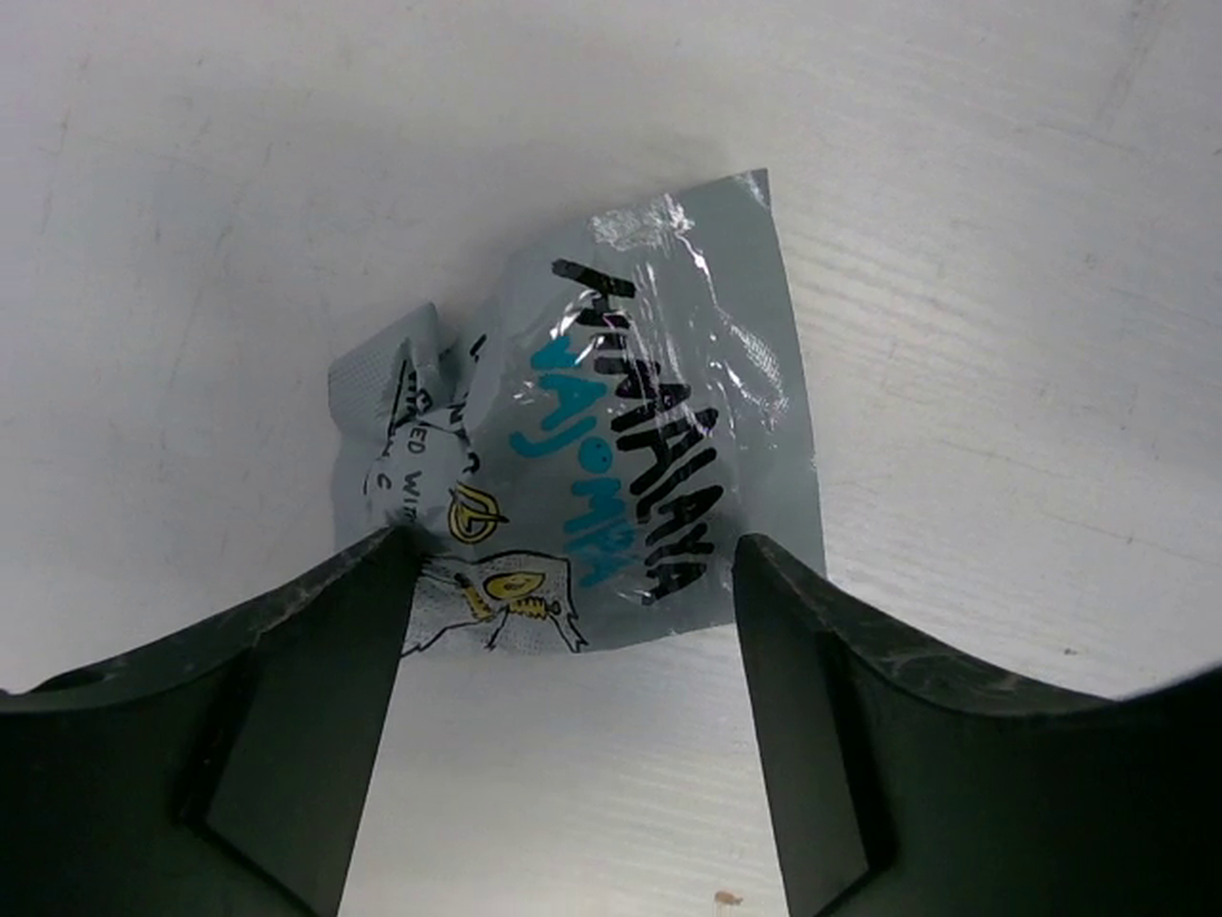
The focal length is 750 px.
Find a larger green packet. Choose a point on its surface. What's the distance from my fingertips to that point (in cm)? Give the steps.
Where the fingertips would meet: at (569, 550), depth ~ 14.9 cm
Larger green packet: at (579, 457), depth ~ 12.9 cm
Ahead = object depth - fingertip depth = 12.9 - 14.9 = -2.0 cm
Right of the fingertips ~ 0.2 cm
Down from the fingertips ~ -1.8 cm
Total distance = sqrt(ahead**2 + right**2 + down**2) = sqrt((-2.0)**2 + 0.2**2 + (-1.8)**2) = 2.7 cm
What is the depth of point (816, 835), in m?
0.095
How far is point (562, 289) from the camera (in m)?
0.125
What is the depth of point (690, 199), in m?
0.129
